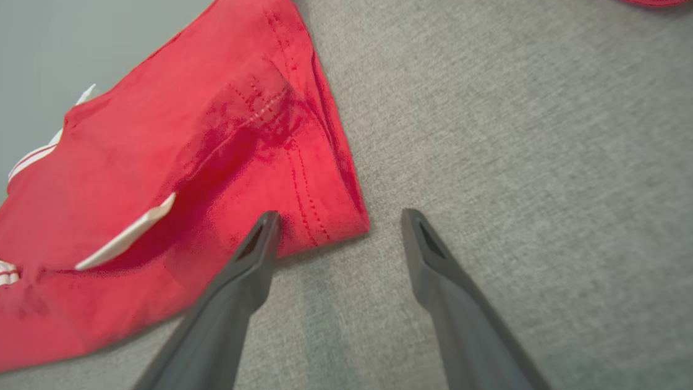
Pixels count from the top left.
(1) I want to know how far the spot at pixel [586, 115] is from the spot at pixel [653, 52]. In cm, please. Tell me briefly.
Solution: Just about 2.8 centimeters.
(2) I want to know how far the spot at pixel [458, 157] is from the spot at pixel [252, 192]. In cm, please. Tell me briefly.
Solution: Just about 8.0 centimeters.
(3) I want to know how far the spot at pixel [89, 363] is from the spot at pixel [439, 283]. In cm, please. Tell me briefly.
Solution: Just about 17.9 centimeters.
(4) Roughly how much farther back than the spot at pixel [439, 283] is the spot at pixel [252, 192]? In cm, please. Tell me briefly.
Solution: 4.5 centimeters.
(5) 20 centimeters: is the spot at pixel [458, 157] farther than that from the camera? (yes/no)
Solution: No.
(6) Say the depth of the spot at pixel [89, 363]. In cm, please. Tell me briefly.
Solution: Estimated at 14.3 centimeters.
